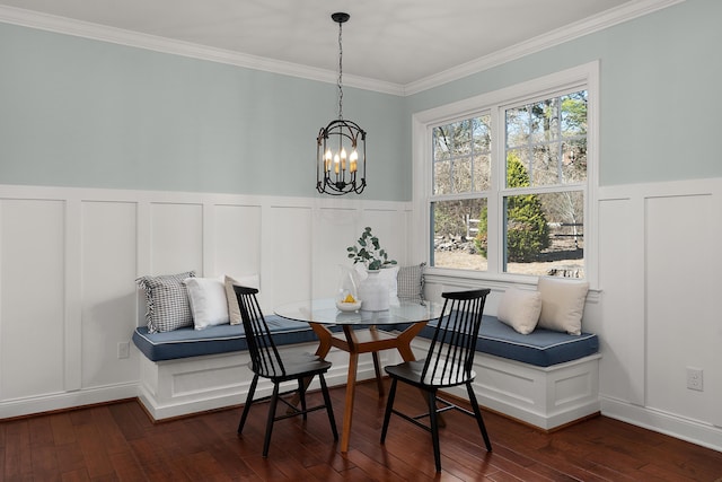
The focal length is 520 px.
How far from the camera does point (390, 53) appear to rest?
171 inches

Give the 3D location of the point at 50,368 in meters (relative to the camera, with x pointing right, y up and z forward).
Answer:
(-2.18, -0.89, 3.64)

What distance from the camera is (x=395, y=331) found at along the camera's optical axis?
442cm

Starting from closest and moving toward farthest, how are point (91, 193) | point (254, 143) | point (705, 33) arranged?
point (705, 33)
point (91, 193)
point (254, 143)

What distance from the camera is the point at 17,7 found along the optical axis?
3.44m

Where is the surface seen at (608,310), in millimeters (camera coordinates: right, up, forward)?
(1689, -477, 3545)

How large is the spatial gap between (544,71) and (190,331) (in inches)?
128

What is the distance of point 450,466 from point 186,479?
1369mm

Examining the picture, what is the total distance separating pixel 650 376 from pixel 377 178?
2.91m

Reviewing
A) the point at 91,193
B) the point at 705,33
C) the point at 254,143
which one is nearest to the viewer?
the point at 705,33

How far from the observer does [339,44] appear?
13.5 ft

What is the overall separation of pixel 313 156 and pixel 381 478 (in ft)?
9.72

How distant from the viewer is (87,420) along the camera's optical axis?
3480mm

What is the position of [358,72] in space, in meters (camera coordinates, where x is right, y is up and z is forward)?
(-0.03, 1.57, 4.85)

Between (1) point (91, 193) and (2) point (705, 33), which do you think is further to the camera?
(1) point (91, 193)

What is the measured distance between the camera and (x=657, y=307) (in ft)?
10.8

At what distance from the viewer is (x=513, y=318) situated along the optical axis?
3701 millimetres

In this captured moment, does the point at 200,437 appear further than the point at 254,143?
No

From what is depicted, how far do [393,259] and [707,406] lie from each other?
285cm

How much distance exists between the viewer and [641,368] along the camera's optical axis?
3373 millimetres

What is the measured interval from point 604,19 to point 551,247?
5.39ft

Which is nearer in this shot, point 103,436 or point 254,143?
point 103,436

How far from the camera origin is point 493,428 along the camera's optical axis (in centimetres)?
332
